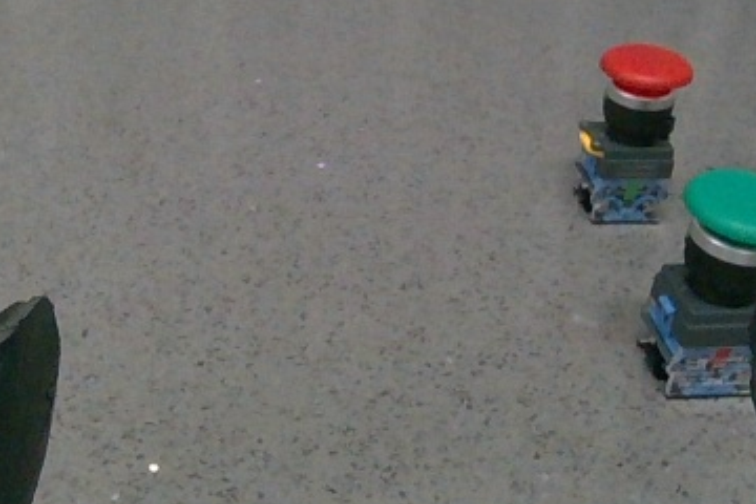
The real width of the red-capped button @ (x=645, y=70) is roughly 3.6 cm.
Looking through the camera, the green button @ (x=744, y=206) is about 27.2 cm away.
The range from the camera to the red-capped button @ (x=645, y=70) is 35.8 cm.
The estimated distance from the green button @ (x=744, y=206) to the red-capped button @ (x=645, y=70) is 10.0 cm.
